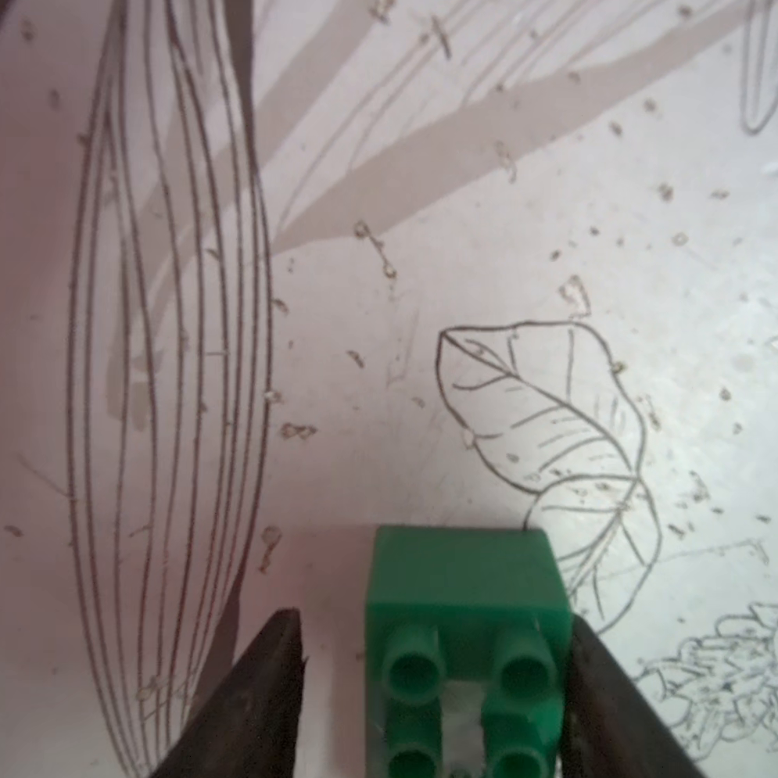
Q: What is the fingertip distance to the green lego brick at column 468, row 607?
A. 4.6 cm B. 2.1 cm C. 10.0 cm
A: B. 2.1 cm
